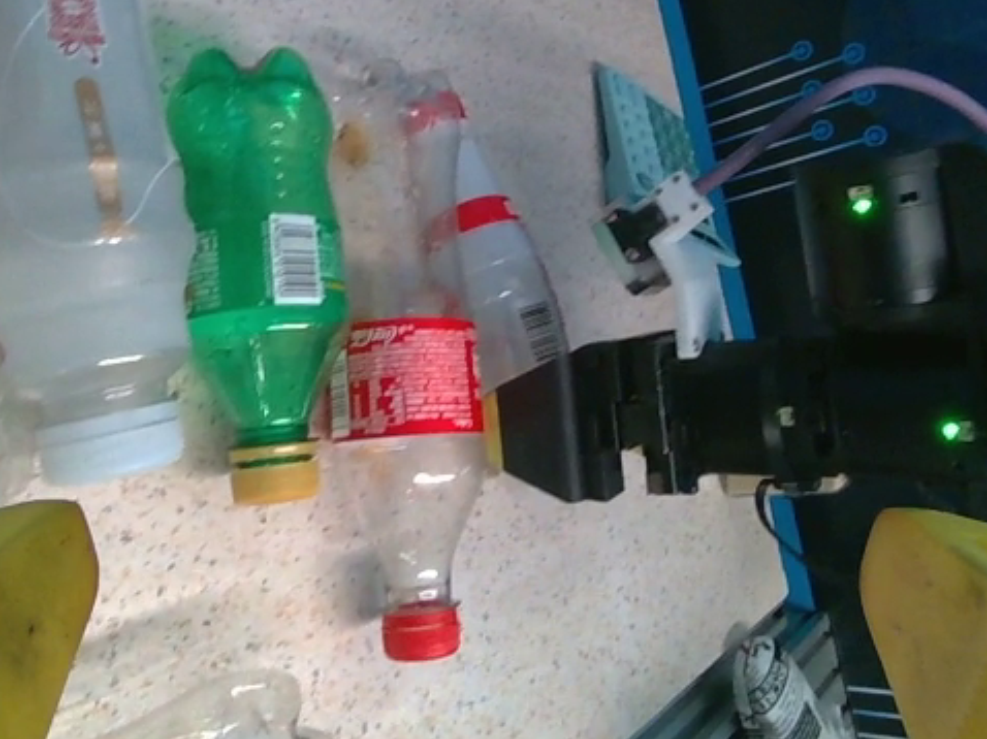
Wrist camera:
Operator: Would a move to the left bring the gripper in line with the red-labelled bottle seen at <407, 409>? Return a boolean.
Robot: true
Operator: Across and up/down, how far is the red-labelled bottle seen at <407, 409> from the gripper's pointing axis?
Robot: left by 2.6 cm, down by 11.7 cm
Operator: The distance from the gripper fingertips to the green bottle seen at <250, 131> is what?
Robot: 21.5 cm
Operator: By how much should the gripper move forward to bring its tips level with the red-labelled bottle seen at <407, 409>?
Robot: 17.6 cm
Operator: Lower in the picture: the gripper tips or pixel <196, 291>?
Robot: the gripper tips
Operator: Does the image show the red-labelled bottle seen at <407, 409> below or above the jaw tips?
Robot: above
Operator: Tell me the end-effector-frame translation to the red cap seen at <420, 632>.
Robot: left by 2.0 cm, down by 19.0 cm, forward by 13.6 cm
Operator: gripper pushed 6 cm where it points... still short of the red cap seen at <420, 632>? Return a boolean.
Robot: true
